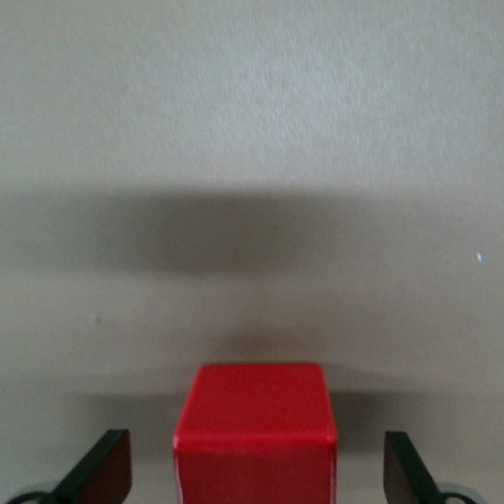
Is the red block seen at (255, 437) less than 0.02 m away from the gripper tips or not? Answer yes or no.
no

